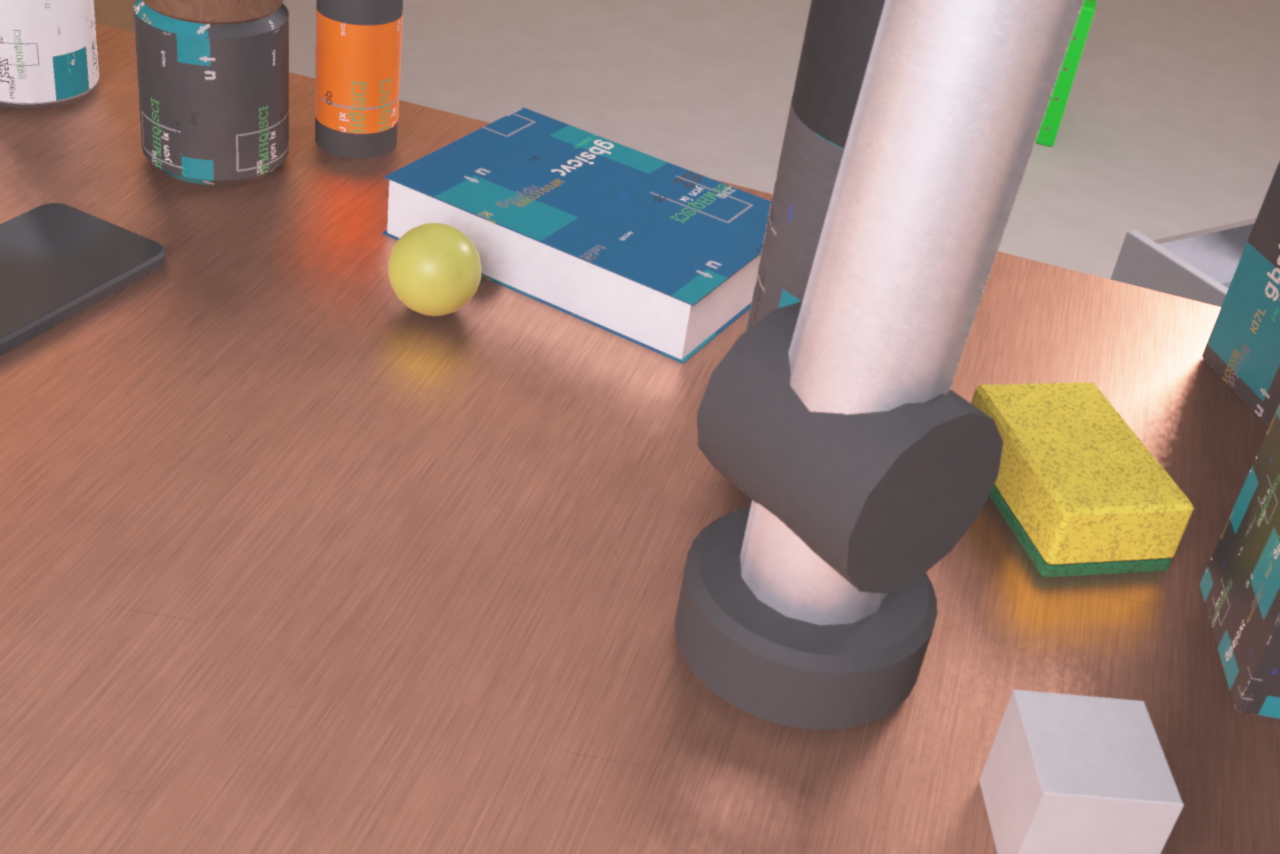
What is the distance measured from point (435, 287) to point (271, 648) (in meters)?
0.22

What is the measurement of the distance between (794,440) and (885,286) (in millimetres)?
60

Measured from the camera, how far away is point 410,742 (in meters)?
0.51

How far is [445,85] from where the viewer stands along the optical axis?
2.46m

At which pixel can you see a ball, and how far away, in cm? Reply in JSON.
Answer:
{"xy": [434, 269], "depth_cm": 69.7}

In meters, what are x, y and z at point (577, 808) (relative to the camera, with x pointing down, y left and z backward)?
(0.122, 0.020, -0.494)

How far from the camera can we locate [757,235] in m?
0.77

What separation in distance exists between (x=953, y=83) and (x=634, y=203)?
14.27 inches

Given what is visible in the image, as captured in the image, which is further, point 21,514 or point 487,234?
point 487,234

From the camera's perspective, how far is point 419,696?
52.5 centimetres

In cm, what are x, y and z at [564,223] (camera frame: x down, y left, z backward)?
(-9.8, 3.6, -74.9)

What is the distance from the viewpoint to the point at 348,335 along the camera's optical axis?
2.304 ft

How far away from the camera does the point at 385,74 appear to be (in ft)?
2.71

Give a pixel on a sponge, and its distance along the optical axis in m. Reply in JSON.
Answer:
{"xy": [1080, 482], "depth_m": 0.620}

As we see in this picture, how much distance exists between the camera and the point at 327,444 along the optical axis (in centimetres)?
63.4

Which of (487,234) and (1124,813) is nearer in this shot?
(1124,813)

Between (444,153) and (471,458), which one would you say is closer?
(471,458)

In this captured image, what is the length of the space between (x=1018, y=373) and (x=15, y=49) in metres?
0.55

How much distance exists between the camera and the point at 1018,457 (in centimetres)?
63.8
